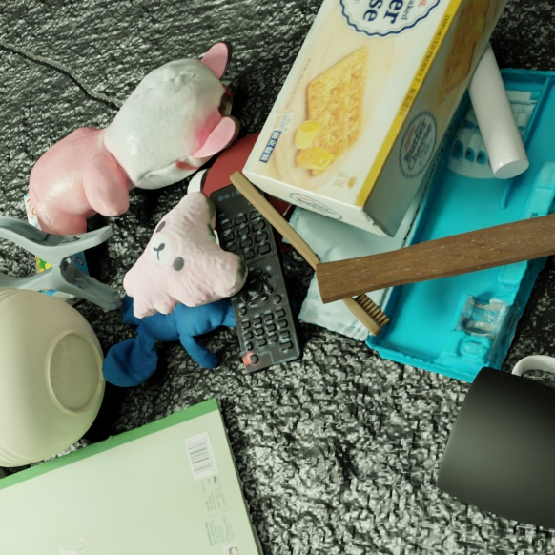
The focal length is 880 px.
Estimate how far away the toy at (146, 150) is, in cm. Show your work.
Endpoints: (29, 203), (229, 61)
Real size: about 21.5 cm
Apparent size = sqrt((229 - 29)^2 + (203 - 61)^2) = 245 px
Depth = focal length * real size / apparent size = 880 * 21.5 / 245 = 77.2 cm
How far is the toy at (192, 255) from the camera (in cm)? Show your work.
Endpoints: (133, 315), (241, 258)
Real size: about 9.2 cm
Apparent size = sqrt((241 - 133)^2 + (315 - 258)^2) = 122 px
Depth = focal length * real size / apparent size = 880 * 9.2 / 122 = 66.4 cm
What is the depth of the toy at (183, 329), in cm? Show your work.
Endpoints: (104, 359), (219, 359)
Real size: about 9.3 cm
Apparent size = 219 - 104 = 115 px
Depth = focal length * real size / apparent size = 880 * 9.3 / 115 = 71.2 cm
